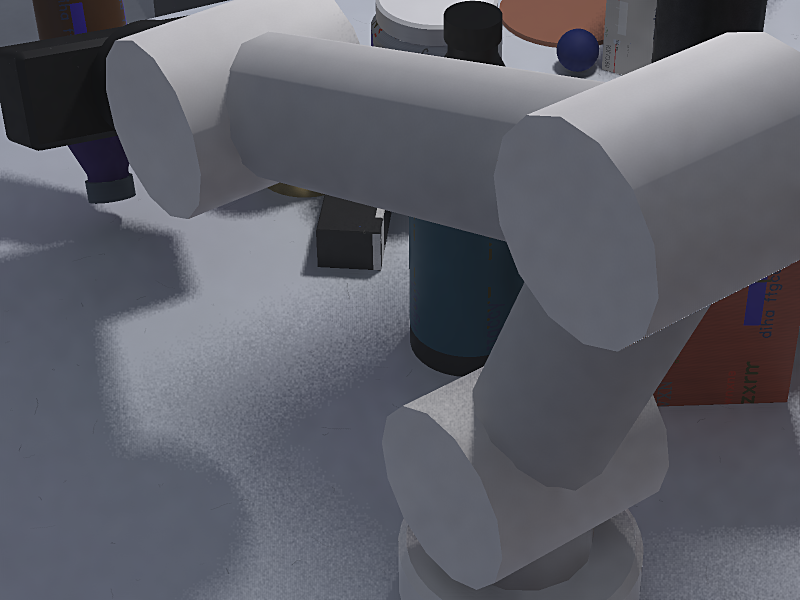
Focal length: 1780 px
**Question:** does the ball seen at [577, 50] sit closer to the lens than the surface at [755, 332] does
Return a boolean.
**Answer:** False

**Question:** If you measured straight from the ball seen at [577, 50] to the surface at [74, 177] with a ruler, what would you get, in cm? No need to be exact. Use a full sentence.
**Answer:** Measured point to point, the ball seen at [577, 50] and the surface at [74, 177] are 36 cm apart.

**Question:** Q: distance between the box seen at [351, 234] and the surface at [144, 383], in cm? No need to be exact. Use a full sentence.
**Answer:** As the crow flies, the box seen at [351, 234] to the surface at [144, 383] is 16 cm.

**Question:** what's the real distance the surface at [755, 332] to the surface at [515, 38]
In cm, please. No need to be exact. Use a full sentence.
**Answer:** As the crow flies, the surface at [755, 332] to the surface at [515, 38] is 43 cm.

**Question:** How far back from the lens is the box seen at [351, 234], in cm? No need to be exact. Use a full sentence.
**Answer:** From the lens, the box seen at [351, 234] is about 107 cm away.

